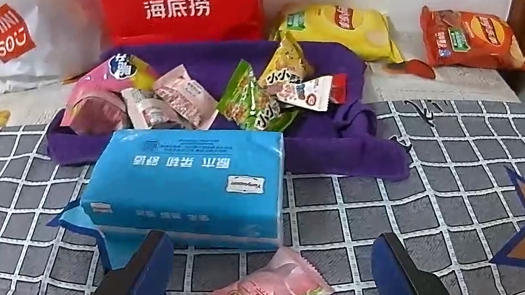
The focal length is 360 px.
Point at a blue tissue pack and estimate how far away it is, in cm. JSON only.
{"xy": [209, 189], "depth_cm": 24.8}
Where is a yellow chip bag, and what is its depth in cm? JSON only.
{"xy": [362, 31], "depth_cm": 48.6}
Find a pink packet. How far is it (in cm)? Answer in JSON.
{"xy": [280, 290], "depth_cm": 23.0}
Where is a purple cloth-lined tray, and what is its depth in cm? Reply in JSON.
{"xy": [334, 142], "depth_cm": 31.0}
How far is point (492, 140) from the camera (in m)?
0.357
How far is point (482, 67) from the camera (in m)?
0.494
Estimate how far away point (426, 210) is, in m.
0.290
